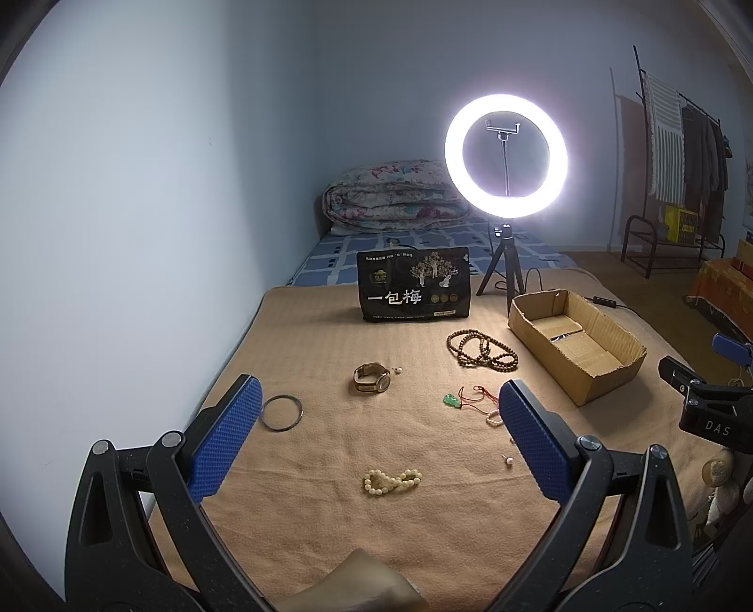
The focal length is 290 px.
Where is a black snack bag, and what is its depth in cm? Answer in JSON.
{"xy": [401, 283], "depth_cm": 60.9}
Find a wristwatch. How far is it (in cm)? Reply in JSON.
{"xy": [377, 385], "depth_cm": 43.7}
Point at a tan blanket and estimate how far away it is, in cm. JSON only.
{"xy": [291, 509], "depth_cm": 26.7}
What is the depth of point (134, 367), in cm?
29.3
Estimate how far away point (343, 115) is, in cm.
141.3
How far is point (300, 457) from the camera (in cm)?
33.8
